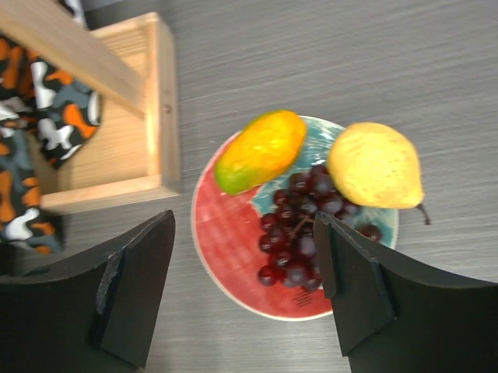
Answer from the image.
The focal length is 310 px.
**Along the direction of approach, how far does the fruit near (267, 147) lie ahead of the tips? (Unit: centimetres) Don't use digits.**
thirteen centimetres

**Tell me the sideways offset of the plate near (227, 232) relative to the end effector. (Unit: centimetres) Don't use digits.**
left: two centimetres

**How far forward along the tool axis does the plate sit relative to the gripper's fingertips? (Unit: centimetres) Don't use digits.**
ten centimetres

